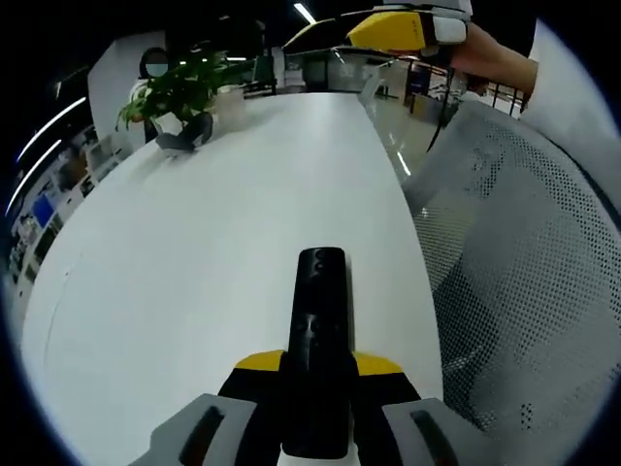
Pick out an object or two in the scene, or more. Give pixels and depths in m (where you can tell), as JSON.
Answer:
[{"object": "mesh chair", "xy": [524, 262]}, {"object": "plant", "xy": [175, 92]}, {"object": "remote", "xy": [318, 349], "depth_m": 0.108}, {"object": "table", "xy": [194, 262], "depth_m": 0.178}]

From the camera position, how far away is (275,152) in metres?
0.338

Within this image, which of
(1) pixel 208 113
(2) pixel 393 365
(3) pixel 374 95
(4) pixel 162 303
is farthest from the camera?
(3) pixel 374 95

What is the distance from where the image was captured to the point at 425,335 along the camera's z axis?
13.0cm

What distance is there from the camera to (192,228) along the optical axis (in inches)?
8.28

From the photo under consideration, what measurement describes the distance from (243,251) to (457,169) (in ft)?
0.828

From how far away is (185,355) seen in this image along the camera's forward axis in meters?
0.118

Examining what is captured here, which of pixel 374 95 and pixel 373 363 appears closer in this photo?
pixel 373 363

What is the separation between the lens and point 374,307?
0.489ft

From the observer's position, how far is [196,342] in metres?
0.127

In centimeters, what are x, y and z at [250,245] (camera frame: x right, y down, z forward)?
(-6.8, -0.5, 19.2)

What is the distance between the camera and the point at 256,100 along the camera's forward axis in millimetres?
993

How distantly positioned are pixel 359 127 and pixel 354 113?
211mm

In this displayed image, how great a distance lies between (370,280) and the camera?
0.541 ft

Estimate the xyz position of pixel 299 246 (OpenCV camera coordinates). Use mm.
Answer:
(-20, -4, 190)

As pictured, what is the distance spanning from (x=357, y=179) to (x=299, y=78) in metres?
6.223

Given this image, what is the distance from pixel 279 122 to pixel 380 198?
44.2 cm

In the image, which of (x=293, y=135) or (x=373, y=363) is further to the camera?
(x=293, y=135)
